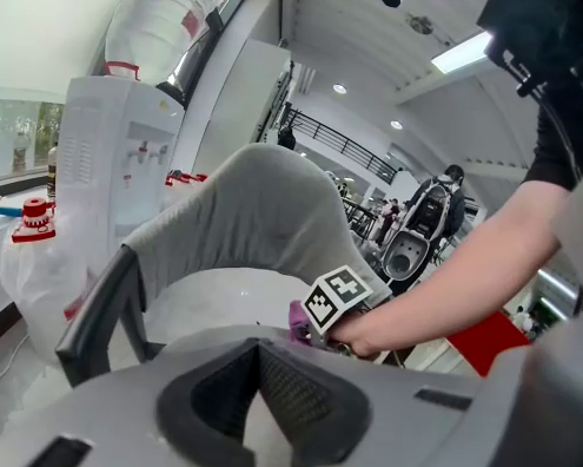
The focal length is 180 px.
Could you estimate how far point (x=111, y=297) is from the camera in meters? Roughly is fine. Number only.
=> 0.08
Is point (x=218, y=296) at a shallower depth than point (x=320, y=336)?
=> no
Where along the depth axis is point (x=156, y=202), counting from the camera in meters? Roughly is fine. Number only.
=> 0.57
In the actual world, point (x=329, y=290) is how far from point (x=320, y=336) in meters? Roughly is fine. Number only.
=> 0.08
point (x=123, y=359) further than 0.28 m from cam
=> yes
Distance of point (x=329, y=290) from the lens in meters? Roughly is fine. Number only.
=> 0.26
